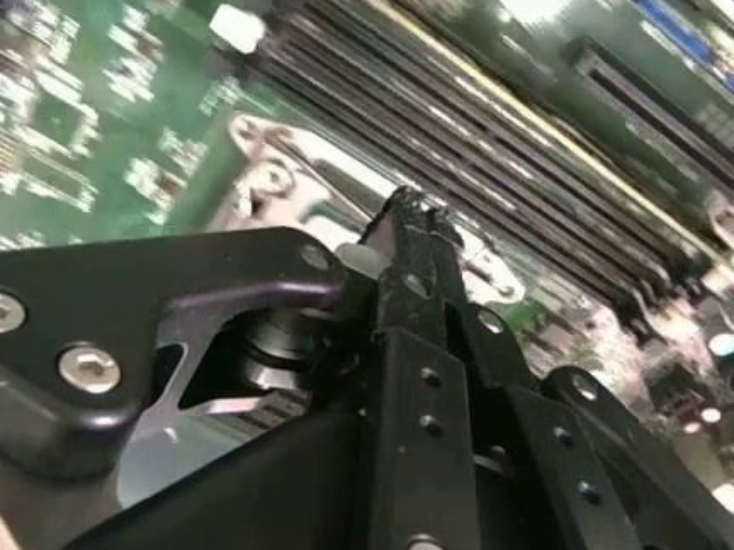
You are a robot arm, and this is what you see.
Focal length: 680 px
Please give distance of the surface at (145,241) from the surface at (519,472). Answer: ~2.3 in
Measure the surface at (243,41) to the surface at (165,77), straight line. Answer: roughly 1.4 in
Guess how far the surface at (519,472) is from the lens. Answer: Somewhere near 3.5 in.
